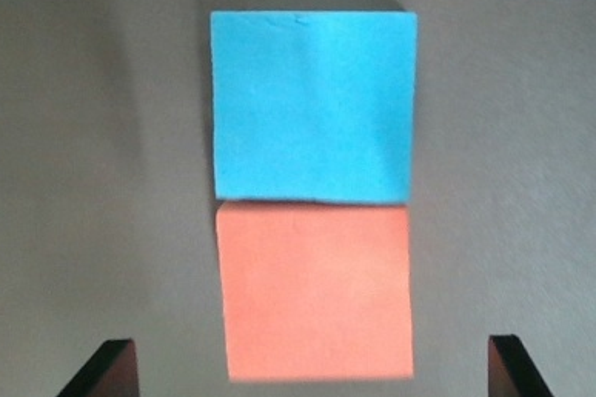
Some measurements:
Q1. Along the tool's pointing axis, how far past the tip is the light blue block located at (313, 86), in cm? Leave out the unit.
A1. 2.5

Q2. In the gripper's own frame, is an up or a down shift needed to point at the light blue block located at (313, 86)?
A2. up

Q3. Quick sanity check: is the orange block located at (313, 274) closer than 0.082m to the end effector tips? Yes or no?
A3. yes

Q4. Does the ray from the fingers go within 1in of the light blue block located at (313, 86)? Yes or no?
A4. no

